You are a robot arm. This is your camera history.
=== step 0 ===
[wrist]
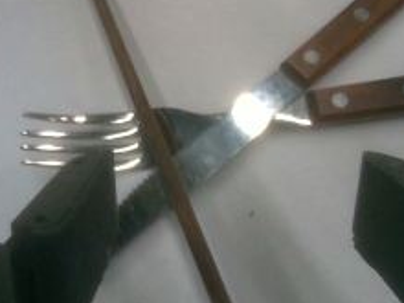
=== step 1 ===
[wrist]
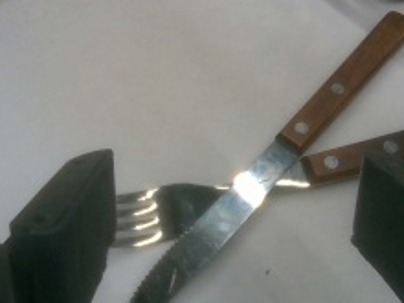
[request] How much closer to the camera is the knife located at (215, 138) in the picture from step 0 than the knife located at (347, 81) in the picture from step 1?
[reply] 37 mm
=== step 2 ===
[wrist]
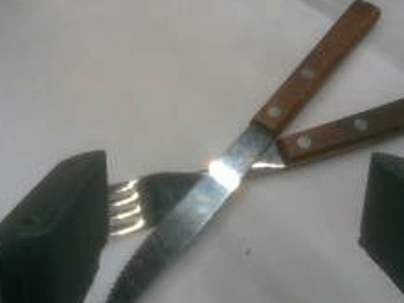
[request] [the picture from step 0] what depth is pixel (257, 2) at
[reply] 170 mm
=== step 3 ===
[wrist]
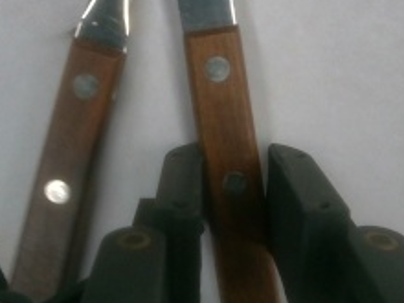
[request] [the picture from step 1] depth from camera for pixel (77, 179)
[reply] 84 mm
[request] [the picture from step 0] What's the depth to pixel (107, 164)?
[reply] 96 mm
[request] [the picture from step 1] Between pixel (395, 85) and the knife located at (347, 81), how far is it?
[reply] 28 mm
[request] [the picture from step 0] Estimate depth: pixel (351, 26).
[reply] 155 mm
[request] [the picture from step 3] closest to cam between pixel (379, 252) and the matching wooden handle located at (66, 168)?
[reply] pixel (379, 252)
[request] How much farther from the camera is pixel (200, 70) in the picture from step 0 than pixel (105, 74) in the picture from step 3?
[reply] 61 mm
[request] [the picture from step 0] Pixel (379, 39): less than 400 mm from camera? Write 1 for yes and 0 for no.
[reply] 1
